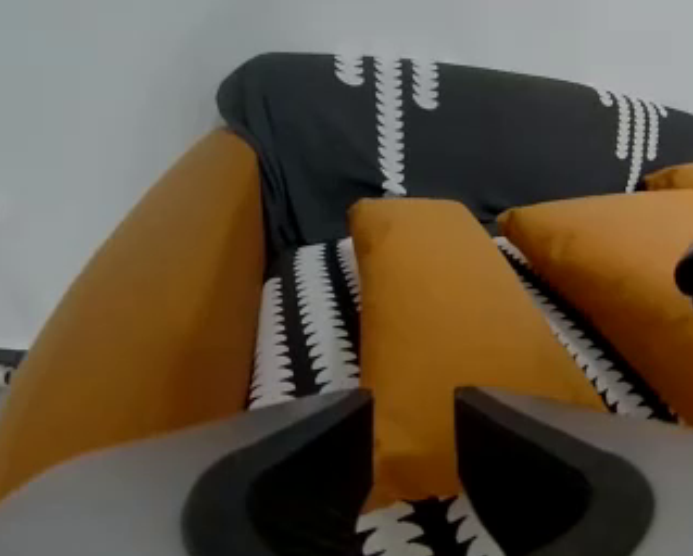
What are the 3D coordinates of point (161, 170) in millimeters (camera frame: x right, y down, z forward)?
(-337, -184, 540)

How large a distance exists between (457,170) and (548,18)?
39.8cm

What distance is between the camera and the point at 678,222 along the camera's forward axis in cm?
32.5

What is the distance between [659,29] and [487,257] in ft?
3.00

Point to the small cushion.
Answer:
[442, 302]

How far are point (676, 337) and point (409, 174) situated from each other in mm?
446

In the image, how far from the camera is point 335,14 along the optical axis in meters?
0.44

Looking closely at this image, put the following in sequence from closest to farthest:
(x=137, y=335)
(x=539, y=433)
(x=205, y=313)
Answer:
1. (x=539, y=433)
2. (x=137, y=335)
3. (x=205, y=313)

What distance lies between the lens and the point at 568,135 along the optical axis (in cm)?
54.5

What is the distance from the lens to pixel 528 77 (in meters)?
0.52

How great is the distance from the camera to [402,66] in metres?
0.48

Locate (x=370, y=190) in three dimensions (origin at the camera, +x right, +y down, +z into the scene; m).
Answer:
(0.039, -0.148, 0.536)

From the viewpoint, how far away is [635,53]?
1.664 feet

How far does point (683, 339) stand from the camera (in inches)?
8.14

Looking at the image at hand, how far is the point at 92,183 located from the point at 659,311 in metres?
0.85

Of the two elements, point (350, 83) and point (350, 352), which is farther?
point (350, 83)

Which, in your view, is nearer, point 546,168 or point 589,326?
point 589,326

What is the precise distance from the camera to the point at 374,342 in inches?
9.56
